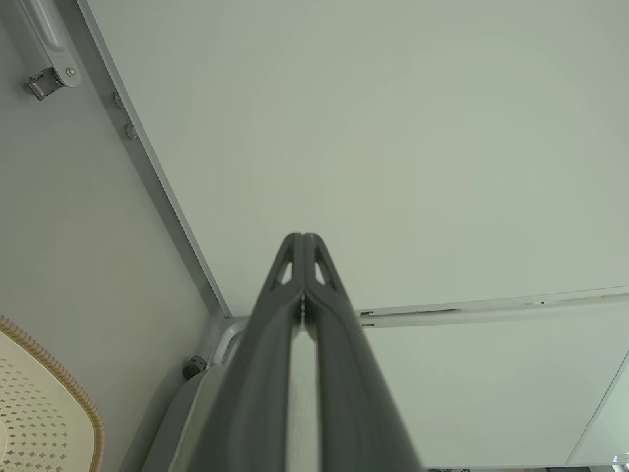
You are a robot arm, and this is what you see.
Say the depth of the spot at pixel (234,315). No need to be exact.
Somewhere near 0.95 m.
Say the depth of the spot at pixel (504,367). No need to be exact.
Somewhere near 0.92 m.
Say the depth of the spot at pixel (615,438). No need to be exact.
Somewhere near 1.04 m.
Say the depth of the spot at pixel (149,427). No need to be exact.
Somewhere near 0.65 m.
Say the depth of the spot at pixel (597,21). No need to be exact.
Somewhere near 0.52 m.
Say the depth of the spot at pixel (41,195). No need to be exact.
Somewhere near 0.51 m.
